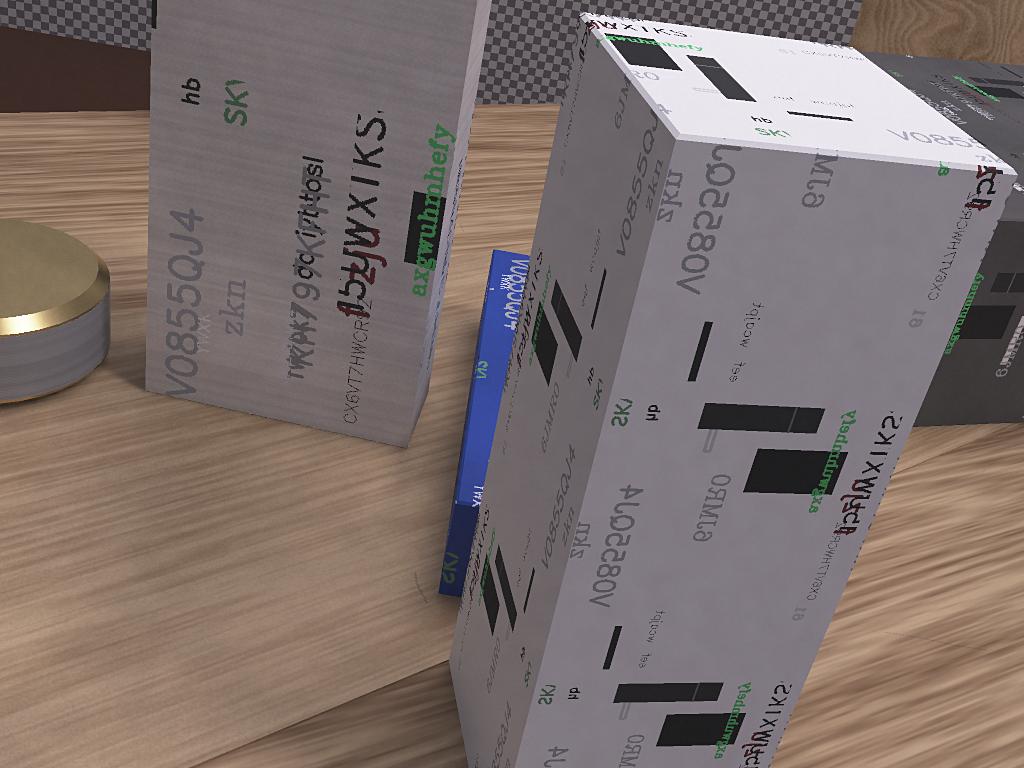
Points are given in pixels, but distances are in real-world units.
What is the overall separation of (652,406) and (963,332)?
0.31 meters

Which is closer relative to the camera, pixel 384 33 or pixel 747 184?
pixel 747 184

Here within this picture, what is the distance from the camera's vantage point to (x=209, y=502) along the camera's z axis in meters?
0.39

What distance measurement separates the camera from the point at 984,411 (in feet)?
1.71

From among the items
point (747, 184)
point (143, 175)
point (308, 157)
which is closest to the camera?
point (747, 184)

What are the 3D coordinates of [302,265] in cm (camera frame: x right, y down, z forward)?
(-7.0, -4.0, 40.2)

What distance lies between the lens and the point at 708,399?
0.737ft

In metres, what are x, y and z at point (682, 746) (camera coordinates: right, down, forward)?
(0.040, 0.084, 0.279)

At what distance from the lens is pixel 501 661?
0.947ft

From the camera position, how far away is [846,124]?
0.706ft

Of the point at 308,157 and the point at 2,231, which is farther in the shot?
the point at 2,231

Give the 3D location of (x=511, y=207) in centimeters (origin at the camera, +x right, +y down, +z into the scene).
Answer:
(0.0, -9.4, 64.1)

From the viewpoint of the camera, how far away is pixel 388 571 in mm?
377

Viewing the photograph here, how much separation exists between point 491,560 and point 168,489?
0.14m

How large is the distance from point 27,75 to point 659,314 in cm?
280.4

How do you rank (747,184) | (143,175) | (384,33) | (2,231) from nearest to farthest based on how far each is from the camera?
1. (747,184)
2. (384,33)
3. (2,231)
4. (143,175)

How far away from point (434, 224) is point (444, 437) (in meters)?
0.09

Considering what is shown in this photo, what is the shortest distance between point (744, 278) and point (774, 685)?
0.356 feet

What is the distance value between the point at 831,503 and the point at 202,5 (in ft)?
0.79

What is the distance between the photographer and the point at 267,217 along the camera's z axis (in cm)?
39.5

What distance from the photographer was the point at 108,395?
1.414 feet

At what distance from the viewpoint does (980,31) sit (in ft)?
2.70

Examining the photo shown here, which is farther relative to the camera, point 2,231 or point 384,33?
point 2,231
